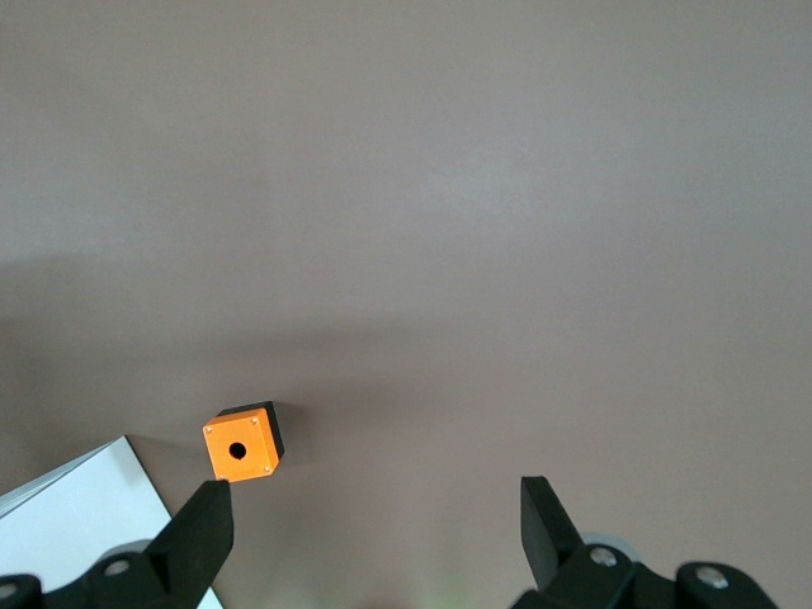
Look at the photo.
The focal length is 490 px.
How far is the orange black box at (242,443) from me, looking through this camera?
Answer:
Approx. 0.602 m.
